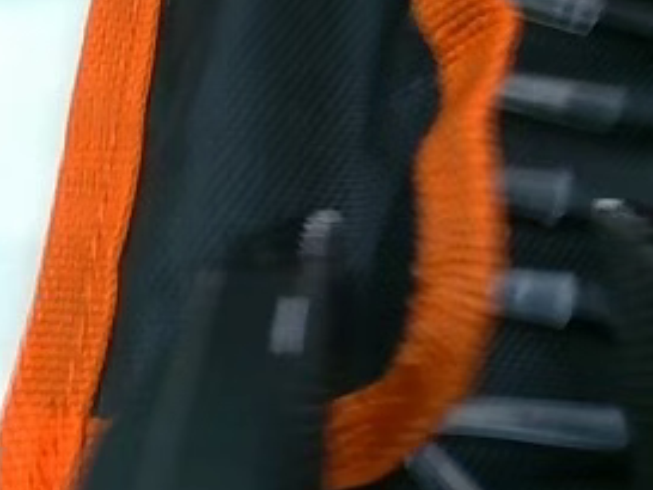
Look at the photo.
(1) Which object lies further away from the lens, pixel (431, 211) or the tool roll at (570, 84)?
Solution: the tool roll at (570, 84)
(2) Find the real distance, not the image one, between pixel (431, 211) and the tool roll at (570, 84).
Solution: approx. 3.6 centimeters
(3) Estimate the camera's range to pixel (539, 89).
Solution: approx. 12.9 centimeters
